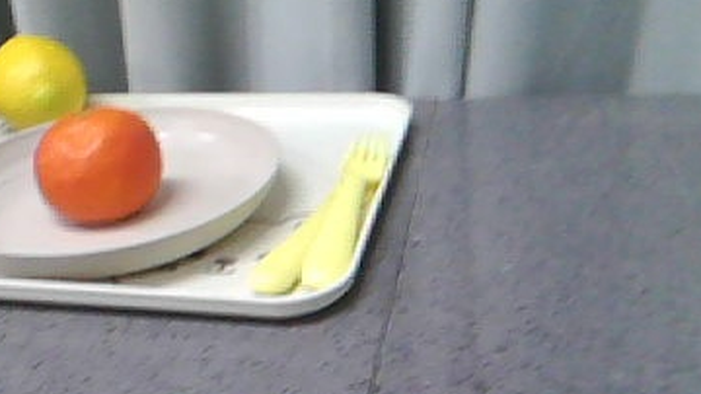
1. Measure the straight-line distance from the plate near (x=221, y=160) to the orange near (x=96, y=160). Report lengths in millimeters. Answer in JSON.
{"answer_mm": 119}
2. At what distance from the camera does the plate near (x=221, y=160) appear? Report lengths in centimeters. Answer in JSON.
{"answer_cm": 60.2}
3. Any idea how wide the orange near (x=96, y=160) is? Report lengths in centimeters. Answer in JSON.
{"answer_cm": 6.8}
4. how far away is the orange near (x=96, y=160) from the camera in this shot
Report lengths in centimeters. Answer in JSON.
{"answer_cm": 50.4}
